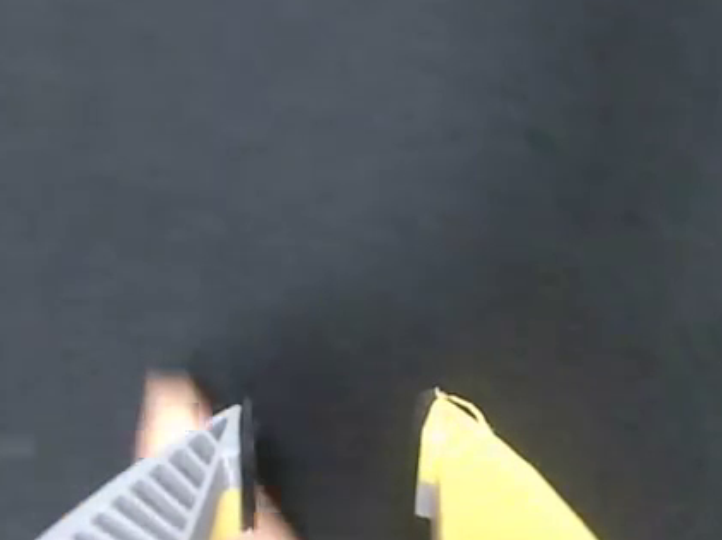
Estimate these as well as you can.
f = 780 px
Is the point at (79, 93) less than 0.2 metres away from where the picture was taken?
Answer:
Yes
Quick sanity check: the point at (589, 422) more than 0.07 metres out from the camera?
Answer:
Yes
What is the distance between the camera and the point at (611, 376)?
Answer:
Approx. 0.143 metres
